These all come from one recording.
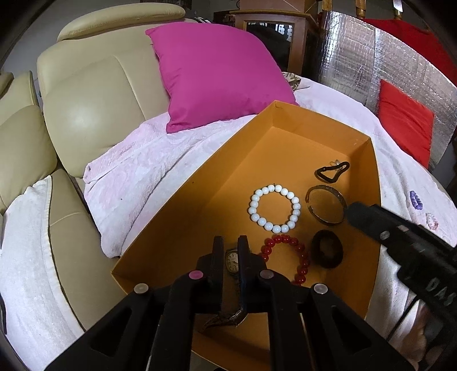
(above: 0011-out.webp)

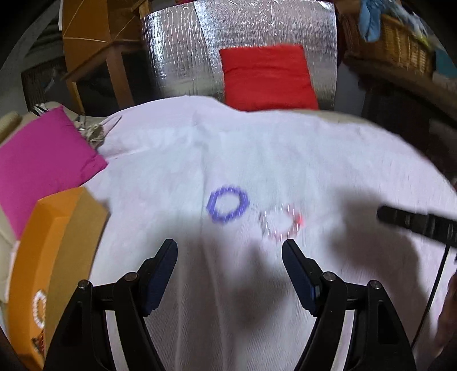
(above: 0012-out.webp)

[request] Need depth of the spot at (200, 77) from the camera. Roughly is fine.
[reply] 76 centimeters.
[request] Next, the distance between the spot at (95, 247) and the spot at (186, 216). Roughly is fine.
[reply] 14 centimeters.
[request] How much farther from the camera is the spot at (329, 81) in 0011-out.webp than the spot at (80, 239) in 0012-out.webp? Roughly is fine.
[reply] 59 centimeters.
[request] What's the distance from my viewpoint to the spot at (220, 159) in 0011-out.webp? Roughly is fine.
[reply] 20 centimeters.
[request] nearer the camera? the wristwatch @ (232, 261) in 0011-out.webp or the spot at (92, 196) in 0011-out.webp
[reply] The wristwatch @ (232, 261) in 0011-out.webp.
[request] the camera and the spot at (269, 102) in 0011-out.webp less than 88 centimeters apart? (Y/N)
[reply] Y.
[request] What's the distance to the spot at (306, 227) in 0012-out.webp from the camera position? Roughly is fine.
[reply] 18 centimeters.
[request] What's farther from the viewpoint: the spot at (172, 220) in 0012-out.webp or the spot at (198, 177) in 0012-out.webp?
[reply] The spot at (198, 177) in 0012-out.webp.
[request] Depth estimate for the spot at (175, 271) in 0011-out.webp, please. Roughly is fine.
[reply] 16 centimeters.
